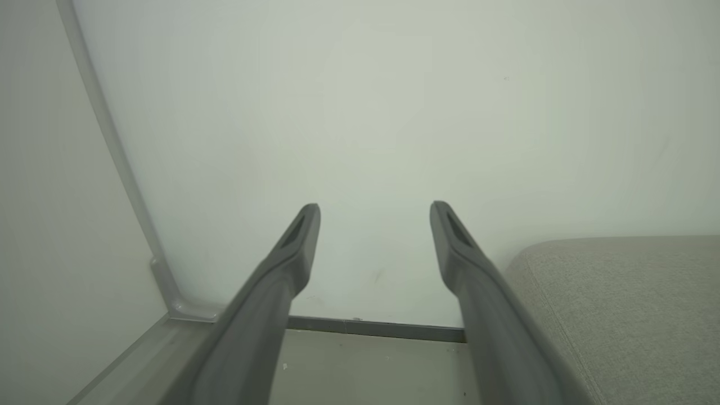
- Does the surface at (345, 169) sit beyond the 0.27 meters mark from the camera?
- Yes.
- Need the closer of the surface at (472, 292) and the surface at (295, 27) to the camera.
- The surface at (472, 292).
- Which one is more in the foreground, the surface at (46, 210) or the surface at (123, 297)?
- The surface at (46, 210).
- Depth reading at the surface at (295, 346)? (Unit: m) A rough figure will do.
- About 0.72 meters.
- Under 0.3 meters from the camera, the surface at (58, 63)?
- No.
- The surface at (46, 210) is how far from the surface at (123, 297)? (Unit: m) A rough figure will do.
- About 0.26 meters.
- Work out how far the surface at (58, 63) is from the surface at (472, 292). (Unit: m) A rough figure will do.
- About 0.86 meters.
